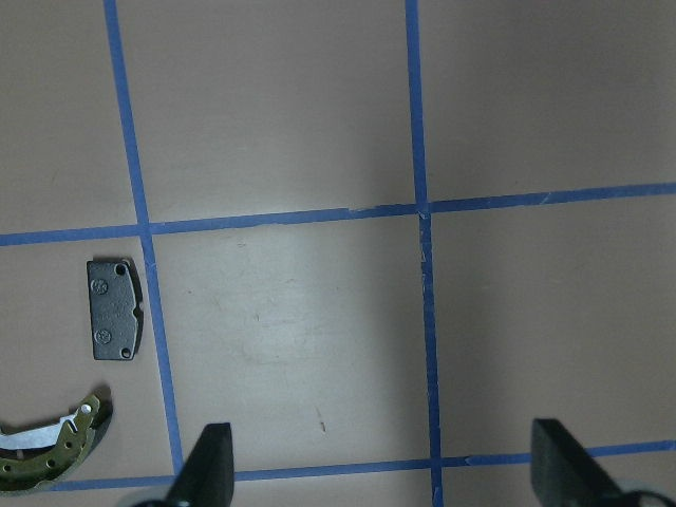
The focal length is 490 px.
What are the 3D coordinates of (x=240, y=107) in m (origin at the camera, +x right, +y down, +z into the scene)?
(-0.083, -0.122, 0.404)

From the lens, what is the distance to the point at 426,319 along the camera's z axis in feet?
1.42

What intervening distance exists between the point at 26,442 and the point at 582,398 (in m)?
0.51

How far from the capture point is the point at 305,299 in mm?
432

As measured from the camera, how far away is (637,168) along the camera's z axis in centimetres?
40.9

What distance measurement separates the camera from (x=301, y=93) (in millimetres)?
402

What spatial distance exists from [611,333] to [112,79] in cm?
47.8

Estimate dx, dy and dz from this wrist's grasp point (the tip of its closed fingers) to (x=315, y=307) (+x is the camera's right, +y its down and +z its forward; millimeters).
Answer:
(-35, -11, 273)

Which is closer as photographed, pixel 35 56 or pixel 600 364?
pixel 35 56

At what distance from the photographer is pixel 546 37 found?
0.39 meters

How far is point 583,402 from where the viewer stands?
446mm

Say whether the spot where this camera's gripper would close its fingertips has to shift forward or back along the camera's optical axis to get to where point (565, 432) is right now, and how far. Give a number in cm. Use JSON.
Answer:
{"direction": "back", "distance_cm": 2.7}

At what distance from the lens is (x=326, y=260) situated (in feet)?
1.40

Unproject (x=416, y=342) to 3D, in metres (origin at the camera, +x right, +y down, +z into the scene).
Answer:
(0.068, 0.078, 0.437)

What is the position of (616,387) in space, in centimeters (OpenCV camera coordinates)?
(25.0, 11.9, 44.3)

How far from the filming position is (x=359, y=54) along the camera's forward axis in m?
0.40

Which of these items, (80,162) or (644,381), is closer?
(80,162)

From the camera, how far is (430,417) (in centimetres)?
45.0

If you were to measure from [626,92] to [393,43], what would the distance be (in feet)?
0.64

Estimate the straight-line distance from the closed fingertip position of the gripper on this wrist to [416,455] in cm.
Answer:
32.8

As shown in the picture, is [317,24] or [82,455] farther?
[82,455]

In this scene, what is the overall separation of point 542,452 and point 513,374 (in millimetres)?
325

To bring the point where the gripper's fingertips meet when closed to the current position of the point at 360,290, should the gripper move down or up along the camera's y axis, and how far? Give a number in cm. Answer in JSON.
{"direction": "up", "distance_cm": 2.6}

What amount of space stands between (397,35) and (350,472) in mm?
388

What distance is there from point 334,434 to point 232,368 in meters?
0.11
